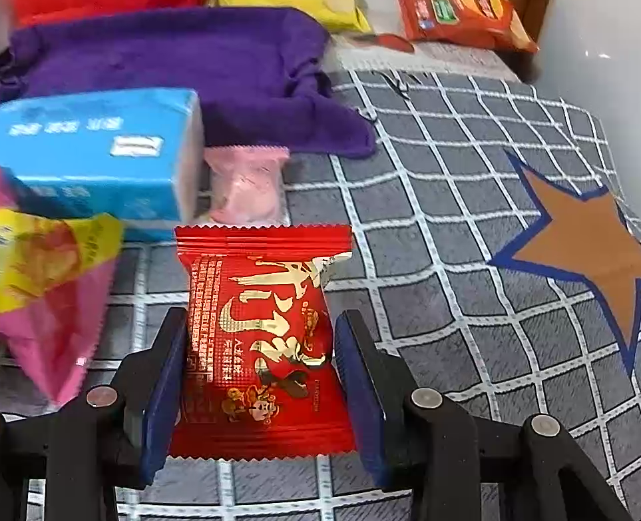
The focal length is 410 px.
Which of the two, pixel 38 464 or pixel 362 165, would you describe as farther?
pixel 362 165

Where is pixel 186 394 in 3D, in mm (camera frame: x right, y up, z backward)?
(-33, -35, -98)

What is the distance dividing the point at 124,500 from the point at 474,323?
0.194 metres

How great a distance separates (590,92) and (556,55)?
0.307 ft

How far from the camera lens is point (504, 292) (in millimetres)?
230

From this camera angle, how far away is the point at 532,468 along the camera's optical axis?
0.203ft

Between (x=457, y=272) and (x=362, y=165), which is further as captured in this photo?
(x=362, y=165)

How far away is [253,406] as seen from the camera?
0.322 ft

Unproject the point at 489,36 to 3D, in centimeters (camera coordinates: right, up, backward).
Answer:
(23.1, 27.9, -44.6)

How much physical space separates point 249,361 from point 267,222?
142 millimetres

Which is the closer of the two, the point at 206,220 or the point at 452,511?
the point at 452,511

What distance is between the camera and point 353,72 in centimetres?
35.0

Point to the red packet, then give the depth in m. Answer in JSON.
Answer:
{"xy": [263, 342], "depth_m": 0.104}

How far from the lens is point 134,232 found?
0.216 metres

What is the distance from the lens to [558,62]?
47.5 centimetres

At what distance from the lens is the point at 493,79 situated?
0.377m

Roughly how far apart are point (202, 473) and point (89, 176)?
0.501ft

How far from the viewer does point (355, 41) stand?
0.416 metres
